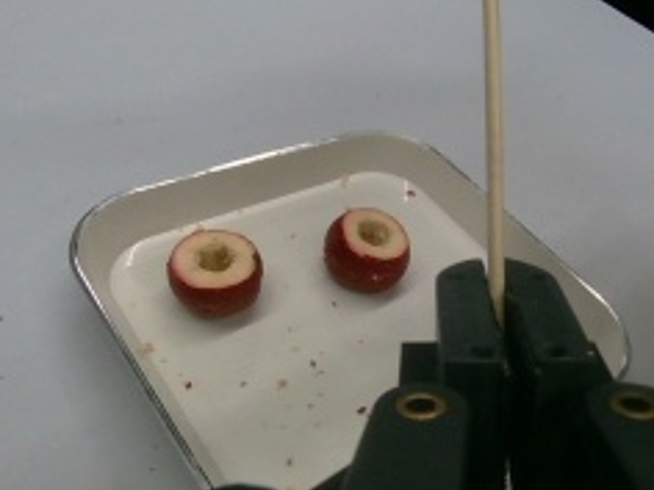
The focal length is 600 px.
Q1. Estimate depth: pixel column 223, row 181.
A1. around 23.7 cm

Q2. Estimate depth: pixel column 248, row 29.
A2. around 36.0 cm

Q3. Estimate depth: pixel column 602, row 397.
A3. around 6.1 cm

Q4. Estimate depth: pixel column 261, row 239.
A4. around 23.4 cm

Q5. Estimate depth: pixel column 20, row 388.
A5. around 18.4 cm

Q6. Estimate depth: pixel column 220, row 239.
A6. around 20.6 cm

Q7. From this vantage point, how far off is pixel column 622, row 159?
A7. around 32.2 cm

